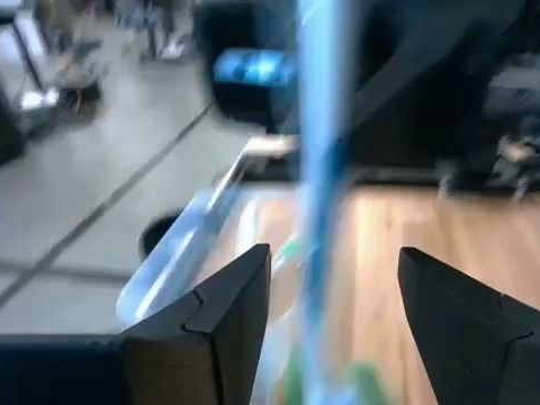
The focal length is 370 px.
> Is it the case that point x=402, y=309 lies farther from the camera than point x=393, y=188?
no
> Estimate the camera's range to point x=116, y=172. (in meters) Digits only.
2.892
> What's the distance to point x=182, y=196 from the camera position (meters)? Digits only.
2.467
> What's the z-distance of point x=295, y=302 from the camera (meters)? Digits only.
0.375
